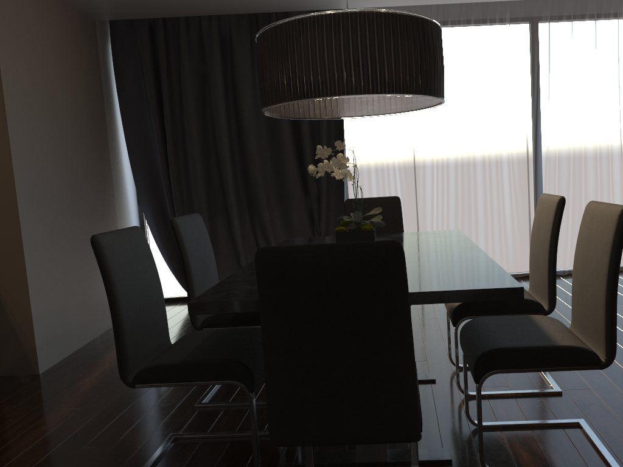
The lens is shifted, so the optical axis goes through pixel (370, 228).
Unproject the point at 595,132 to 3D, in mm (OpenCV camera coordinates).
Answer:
(2155, -916, 5110)

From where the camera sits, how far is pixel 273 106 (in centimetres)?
211

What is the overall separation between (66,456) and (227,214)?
2765 millimetres

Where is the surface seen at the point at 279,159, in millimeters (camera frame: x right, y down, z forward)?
(-821, -626, 4844)

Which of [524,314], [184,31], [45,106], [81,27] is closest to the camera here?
[524,314]

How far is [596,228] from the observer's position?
6.60 feet

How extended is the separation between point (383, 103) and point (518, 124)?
10.5ft

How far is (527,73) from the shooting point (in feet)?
16.6

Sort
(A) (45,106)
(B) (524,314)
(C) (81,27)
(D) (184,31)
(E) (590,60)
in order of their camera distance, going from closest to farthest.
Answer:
(B) (524,314), (A) (45,106), (C) (81,27), (D) (184,31), (E) (590,60)

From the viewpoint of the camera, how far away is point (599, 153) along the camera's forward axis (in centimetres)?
521

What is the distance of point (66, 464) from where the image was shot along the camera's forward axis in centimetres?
222

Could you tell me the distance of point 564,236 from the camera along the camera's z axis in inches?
206

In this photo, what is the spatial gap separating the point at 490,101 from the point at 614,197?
1.56m

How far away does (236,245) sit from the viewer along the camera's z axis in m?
4.74

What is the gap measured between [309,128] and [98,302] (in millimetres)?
2260

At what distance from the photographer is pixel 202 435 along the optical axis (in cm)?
237

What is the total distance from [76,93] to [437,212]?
126 inches

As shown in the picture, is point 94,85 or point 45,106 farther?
point 94,85

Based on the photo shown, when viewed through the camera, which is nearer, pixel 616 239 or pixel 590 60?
pixel 616 239

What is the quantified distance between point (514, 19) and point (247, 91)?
256cm

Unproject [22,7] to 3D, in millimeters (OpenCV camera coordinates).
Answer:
(-2207, -1400, 3395)

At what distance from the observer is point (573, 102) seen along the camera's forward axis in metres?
5.14

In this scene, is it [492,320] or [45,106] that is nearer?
[492,320]
